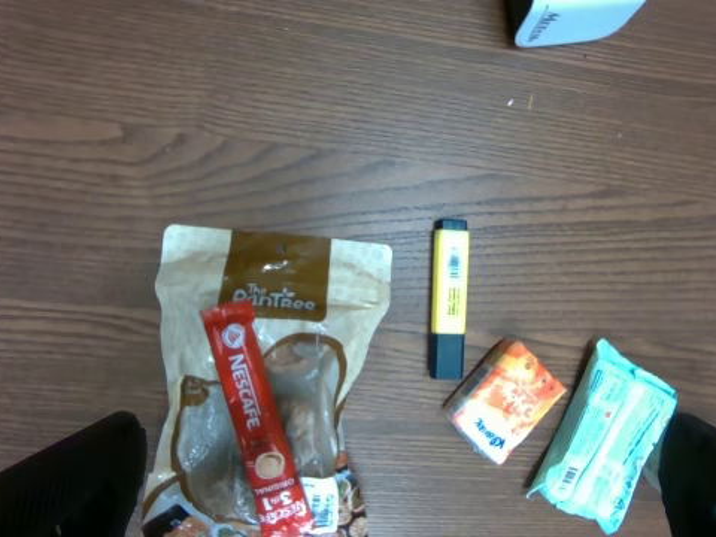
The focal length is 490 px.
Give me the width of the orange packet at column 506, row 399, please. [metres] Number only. 0.076
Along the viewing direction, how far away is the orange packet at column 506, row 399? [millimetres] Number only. 345
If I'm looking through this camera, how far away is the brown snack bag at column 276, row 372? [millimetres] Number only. 319
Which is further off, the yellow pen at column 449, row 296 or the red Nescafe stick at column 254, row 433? yellow pen
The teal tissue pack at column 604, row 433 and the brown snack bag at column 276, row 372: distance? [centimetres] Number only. 24.6
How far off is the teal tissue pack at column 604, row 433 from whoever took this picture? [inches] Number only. 14.3
